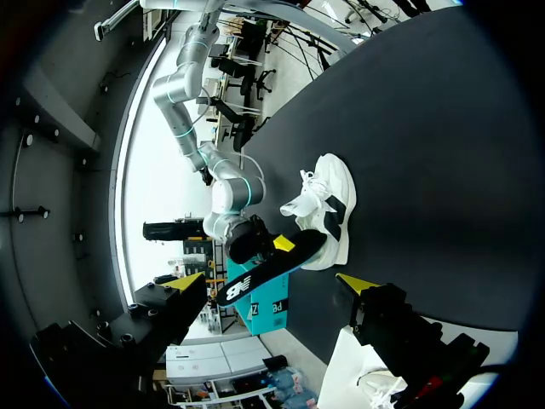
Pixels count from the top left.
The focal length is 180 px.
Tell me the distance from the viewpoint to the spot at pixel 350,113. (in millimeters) ~394 mm
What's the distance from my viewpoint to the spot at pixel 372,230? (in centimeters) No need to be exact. ~35 cm
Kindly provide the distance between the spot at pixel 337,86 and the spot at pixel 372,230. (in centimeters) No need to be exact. ~42 cm
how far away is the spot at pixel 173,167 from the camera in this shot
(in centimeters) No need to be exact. ~301 cm
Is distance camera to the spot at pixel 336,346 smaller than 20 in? yep
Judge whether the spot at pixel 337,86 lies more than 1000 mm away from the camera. nope
